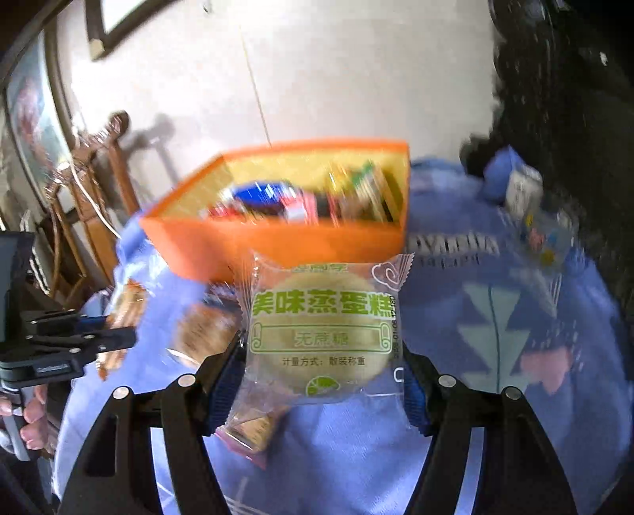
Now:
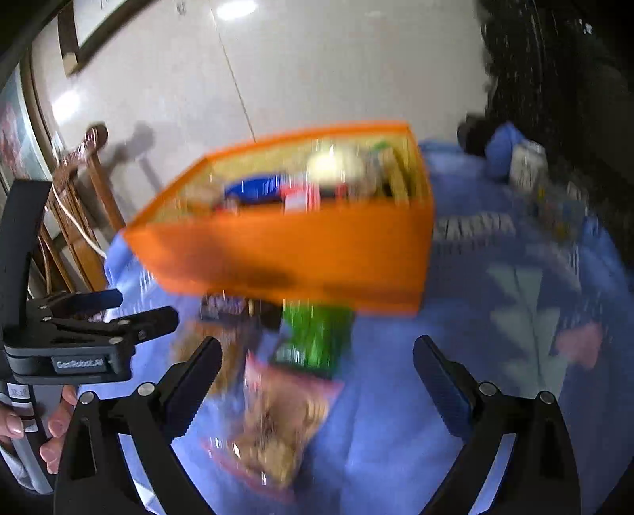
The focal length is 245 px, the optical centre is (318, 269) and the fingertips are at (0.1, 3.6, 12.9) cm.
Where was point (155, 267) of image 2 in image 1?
[166, 253]
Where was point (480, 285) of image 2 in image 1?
[453, 299]
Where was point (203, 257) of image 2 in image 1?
[210, 251]
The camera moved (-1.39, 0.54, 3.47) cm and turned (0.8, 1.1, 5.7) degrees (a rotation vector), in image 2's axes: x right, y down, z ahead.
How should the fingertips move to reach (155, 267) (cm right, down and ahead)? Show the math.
Match in image 1: (166, 253)
Lens distortion: too large to triangulate
Depth ≈ 25.4 cm
Right of the camera ≈ -20.2 cm
Down from the camera ≈ -0.3 cm
Offset = (right, down, depth) − fingertips = (-20.2, -0.3, 25.4) − (0.1, 3.6, 12.9) = (-20.3, -3.9, 12.5) cm
Would the fingertips close on that exact spot? no
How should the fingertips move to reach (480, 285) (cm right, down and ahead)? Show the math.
Match in image 1: (453, 299)
Lens distortion: too large to triangulate
Depth ≈ 20.0 cm
Right of the camera ≈ 15.8 cm
Down from the camera ≈ 1.6 cm
Offset = (right, down, depth) − fingertips = (15.8, 1.6, 20.0) − (0.1, 3.6, 12.9) = (15.7, -2.0, 7.1) cm
Would the fingertips close on that exact spot? no
